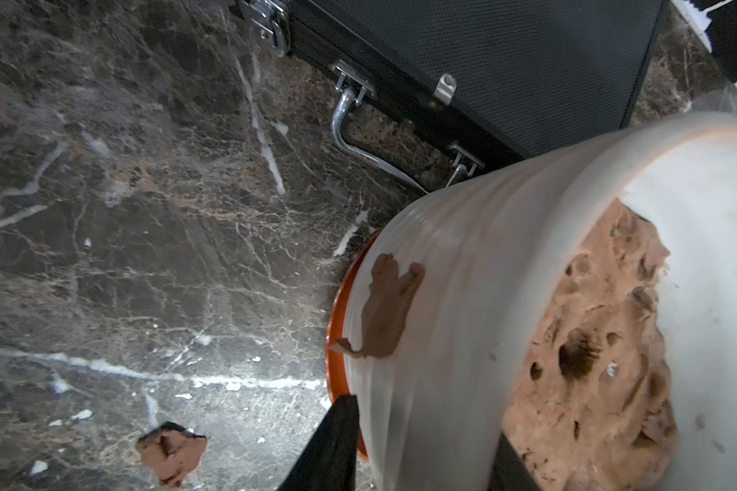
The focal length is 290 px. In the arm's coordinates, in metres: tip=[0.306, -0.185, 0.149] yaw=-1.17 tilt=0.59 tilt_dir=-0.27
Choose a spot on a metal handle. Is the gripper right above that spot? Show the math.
Metal handle: pixel (349, 95)
Going straight down, the gripper lands at: (341, 313)
Error right in the picture ≈ 0.004 m
Error up in the picture ≈ 0.137 m
Picture right, in the arm's axes = (cos(yaw), sin(yaw)) = (cos(-1.17), sin(-1.17)) = (0.390, -0.921)
Picture up, in the arm's axes = (-sin(yaw), cos(yaw)) = (0.921, 0.390)
Move = error right × picture right + error up × picture up = 0.004 × (0.390, -0.921) + 0.137 × (0.921, 0.390) = (0.128, 0.050) m
Goal = tip + move = (0.306, -0.185) + (0.128, 0.050) = (0.434, -0.135) m
Distance to move = √(0.128² + 0.050²) = 0.137 m
Lined up (within 0.02 m)? 0.137 ≥ 0.02, so no
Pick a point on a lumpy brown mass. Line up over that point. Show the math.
Lumpy brown mass: pixel (588, 421)
Going straight down, the gripper lands at: (341, 313)
Error right in the picture ≈ 0.089 m
Error up in the picture ≈ -0.027 m
Picture right, in the arm's axes = (cos(yaw), sin(yaw)) = (cos(-1.17), sin(-1.17)) = (0.390, -0.921)
Picture up, in the arm's axes = (-sin(yaw), cos(yaw)) = (0.921, 0.390)
Move = error right × picture right + error up × picture up = 0.089 × (0.390, -0.921) + (-0.027) × (0.921, 0.390) = (0.010, -0.092) m
Goal = tip + move = (0.306, -0.185) + (0.010, -0.092) = (0.316, -0.277) m
Distance to move = √(0.010² + (-0.092)²) = 0.093 m
Lined up before the move (within 0.02 m)? 0.093 ≥ 0.02, so no
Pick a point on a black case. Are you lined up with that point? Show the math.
Black case: pixel (544, 51)
Going straight down, the gripper lands at: (341, 313)
Error right in the picture ≈ 0.130 m
Error up in the picture ≈ 0.170 m
Picture right, in the arm's axes = (cos(yaw), sin(yaw)) = (cos(-1.17), sin(-1.17)) = (0.390, -0.921)
Picture up, in the arm's axes = (-sin(yaw), cos(yaw)) = (0.921, 0.390)
Move = error right × picture right + error up × picture up = 0.130 × (0.390, -0.921) + 0.170 × (0.921, 0.390) = (0.207, -0.053) m
Goal = tip + move = (0.306, -0.185) + (0.207, -0.053) = (0.513, -0.238) m
Distance to move = √(0.207² + (-0.053)²) = 0.214 m
Lined up (within 0.02 m)? 0.214 ≥ 0.02, so no
